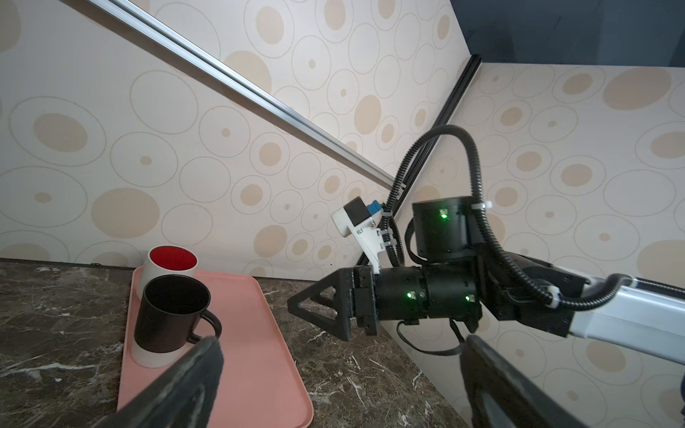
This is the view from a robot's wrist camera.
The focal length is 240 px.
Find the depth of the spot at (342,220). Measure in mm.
Roughly 296 mm.
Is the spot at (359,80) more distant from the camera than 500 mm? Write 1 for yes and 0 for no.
1
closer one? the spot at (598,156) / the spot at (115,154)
The spot at (115,154).
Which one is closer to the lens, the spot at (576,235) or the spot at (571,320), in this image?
The spot at (571,320).
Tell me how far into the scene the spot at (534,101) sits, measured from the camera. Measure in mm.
Roughly 724 mm.
